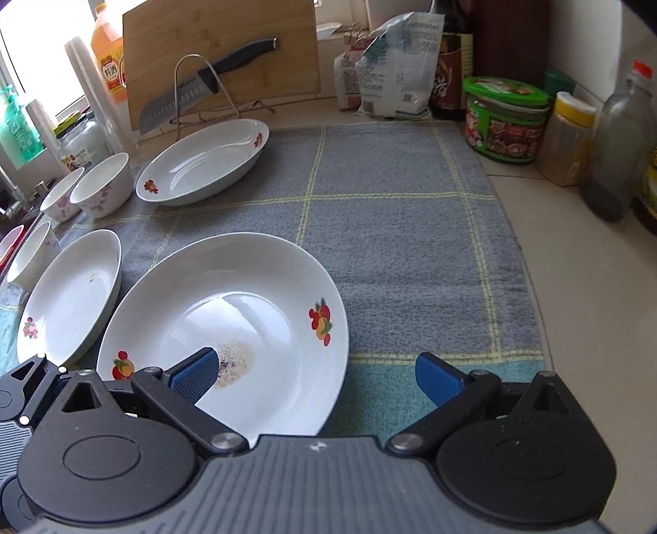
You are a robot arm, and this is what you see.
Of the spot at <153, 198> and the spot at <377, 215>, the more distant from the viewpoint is the spot at <153, 198>.
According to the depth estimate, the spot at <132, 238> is twelve inches from the camera.
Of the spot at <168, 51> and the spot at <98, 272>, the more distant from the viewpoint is the spot at <168, 51>.
